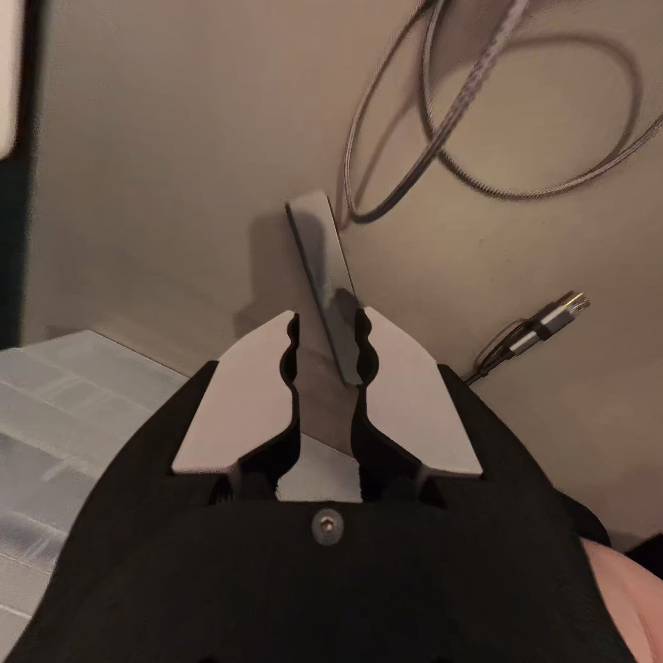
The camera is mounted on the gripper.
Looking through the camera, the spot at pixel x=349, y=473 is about 23.5 cm away.
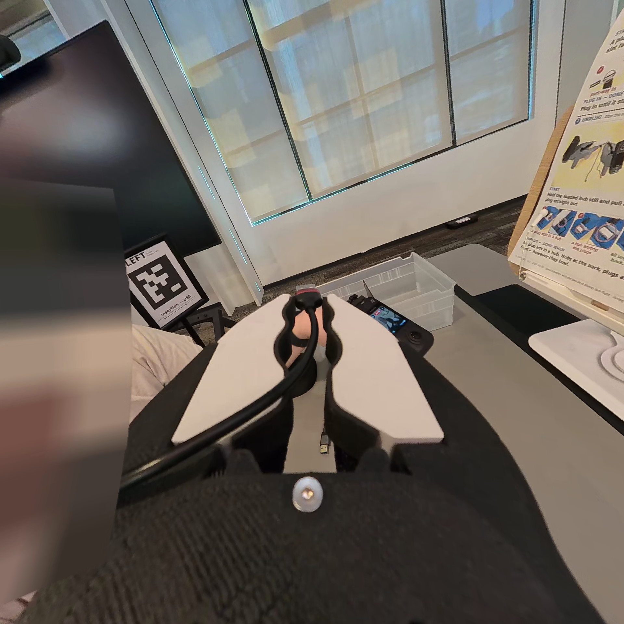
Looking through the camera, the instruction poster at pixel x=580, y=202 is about 32.0 cm away.
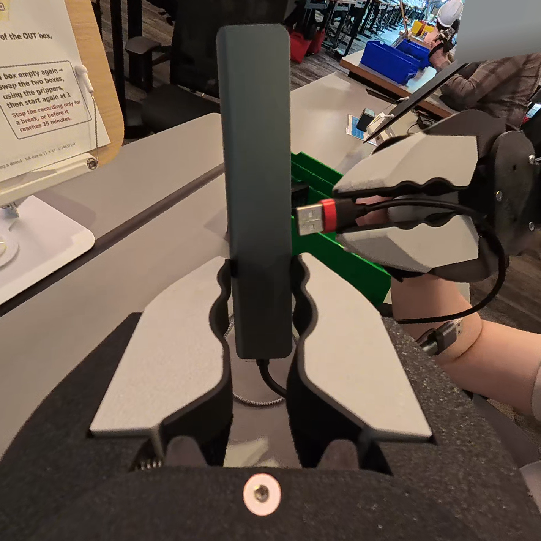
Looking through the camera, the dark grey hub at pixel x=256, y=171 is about 12.6 cm away.
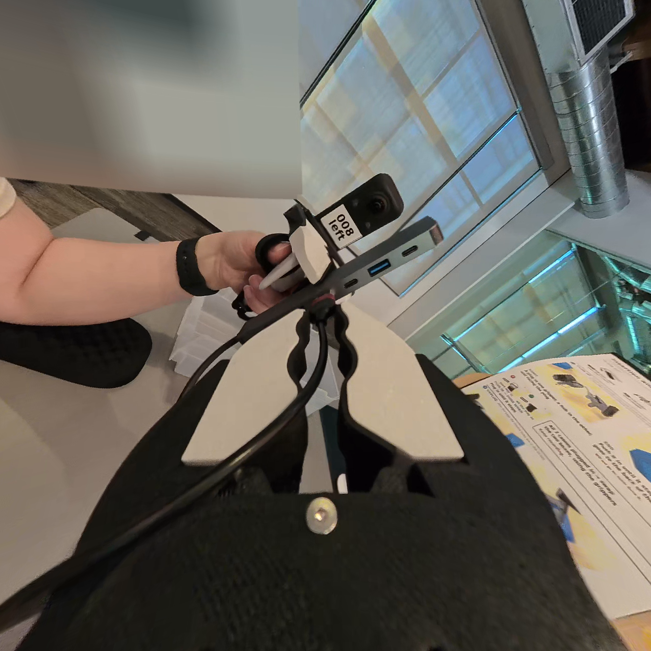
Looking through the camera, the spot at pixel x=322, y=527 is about 5.0 cm away.
